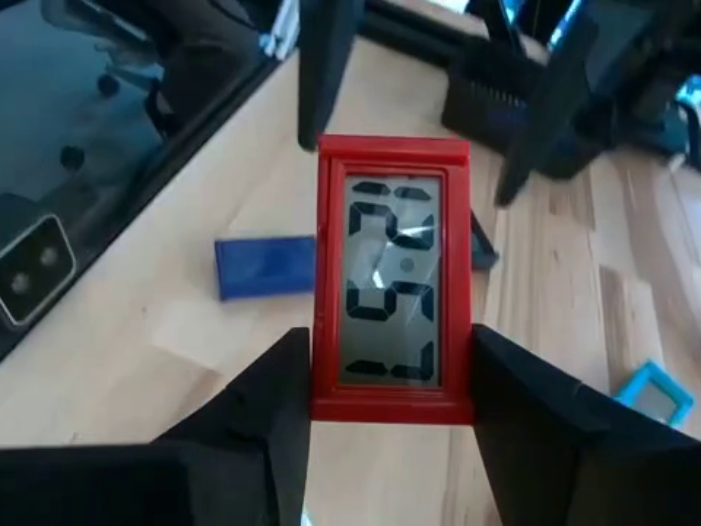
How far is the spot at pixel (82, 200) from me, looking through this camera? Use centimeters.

25.6 cm

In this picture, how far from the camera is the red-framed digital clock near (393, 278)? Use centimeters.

10.5 cm

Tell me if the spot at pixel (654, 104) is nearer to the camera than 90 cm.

Yes

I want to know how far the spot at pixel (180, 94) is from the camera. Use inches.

43.9 in

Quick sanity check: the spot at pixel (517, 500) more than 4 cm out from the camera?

Yes

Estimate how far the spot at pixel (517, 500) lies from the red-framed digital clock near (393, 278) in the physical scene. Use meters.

0.049 m

